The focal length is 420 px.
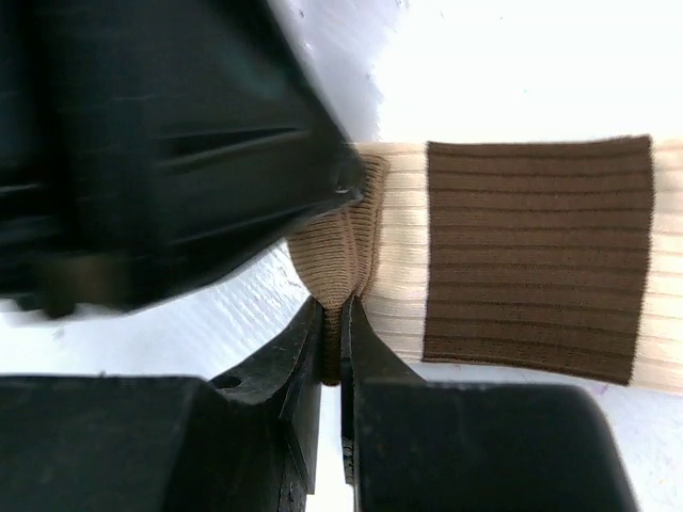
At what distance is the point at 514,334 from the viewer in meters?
0.14

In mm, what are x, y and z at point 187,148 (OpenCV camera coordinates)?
(-30, -19, 77)

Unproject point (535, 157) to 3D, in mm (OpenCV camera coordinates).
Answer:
(61, -32, 138)

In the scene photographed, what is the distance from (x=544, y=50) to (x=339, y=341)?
4.52 inches

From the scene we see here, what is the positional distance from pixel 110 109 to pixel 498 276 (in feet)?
0.39

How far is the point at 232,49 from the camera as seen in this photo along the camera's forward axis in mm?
81

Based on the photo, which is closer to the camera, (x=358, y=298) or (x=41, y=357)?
(x=358, y=298)

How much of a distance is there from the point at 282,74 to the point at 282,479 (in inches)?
3.17

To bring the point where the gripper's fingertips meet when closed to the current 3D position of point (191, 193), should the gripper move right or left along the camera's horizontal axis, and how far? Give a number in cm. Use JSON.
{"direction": "left", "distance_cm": 2.5}

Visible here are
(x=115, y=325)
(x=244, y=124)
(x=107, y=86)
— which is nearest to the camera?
(x=107, y=86)

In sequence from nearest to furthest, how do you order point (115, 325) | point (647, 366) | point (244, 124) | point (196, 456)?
point (196, 456) < point (244, 124) < point (647, 366) < point (115, 325)

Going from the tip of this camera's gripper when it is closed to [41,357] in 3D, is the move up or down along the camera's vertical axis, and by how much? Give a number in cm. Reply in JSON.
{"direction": "down", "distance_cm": 2.8}

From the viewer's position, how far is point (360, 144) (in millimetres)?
150

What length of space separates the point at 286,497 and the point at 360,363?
28mm

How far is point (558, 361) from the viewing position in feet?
0.44

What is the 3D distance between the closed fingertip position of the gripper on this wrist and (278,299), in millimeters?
25

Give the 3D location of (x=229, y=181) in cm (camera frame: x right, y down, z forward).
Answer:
(-2.5, -1.5, 8.7)

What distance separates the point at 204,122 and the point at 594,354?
5.17 inches

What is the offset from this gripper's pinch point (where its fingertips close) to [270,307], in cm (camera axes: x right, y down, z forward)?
(-2.5, 0.2, 1.2)

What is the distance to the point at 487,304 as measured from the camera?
13.9 centimetres

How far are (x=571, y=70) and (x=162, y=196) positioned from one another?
0.433 feet

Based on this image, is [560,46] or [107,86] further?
[560,46]

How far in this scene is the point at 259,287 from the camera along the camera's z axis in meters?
0.16

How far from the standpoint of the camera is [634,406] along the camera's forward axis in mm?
139

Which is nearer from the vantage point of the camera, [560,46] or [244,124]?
[244,124]

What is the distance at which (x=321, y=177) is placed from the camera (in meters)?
0.11

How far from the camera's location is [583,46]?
0.13m
